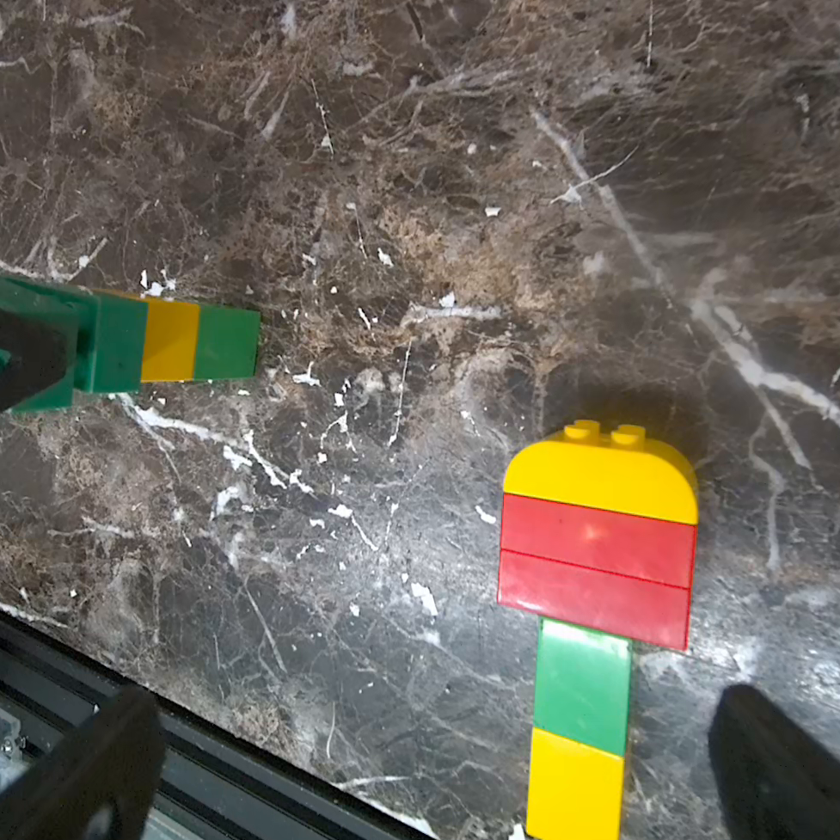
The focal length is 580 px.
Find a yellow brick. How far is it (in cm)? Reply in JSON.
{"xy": [573, 816], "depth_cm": 20.1}
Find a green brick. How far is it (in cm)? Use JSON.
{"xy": [585, 662], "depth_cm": 19.7}
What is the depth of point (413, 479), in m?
0.26
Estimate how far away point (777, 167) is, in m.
0.19
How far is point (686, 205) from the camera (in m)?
0.20
